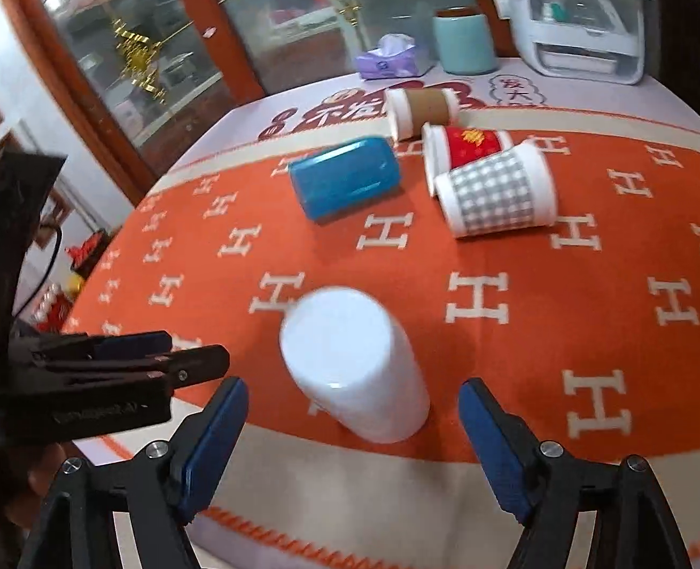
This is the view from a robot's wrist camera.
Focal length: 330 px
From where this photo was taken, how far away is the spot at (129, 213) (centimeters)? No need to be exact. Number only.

143

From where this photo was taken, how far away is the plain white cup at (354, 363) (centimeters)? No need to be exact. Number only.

13

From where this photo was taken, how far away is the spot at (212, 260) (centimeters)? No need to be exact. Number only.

37

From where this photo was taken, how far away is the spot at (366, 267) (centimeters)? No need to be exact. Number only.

29

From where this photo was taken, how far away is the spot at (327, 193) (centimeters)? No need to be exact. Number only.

32

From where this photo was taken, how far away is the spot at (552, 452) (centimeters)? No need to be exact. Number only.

7

